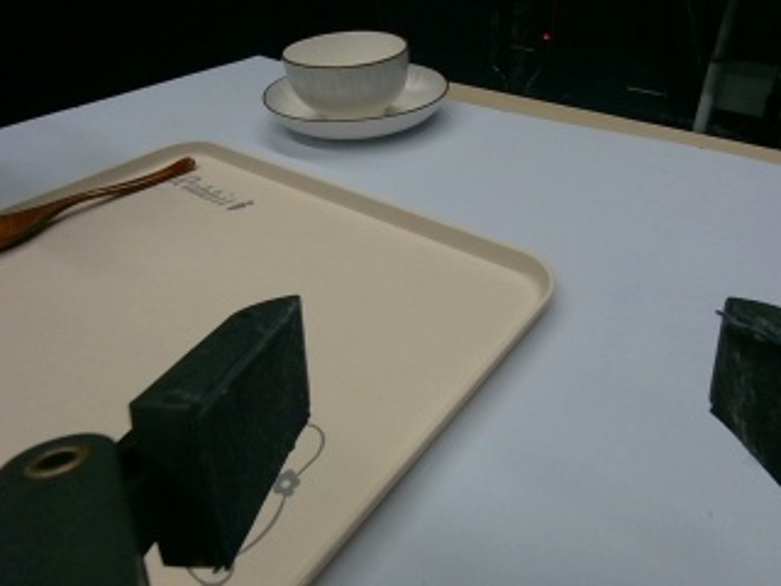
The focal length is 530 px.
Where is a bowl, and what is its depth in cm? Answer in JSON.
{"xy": [345, 67], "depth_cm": 44.3}
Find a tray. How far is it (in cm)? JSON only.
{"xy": [86, 308], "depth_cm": 30.9}
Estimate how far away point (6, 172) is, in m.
0.459
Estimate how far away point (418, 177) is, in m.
0.438
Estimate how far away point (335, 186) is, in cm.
40.0
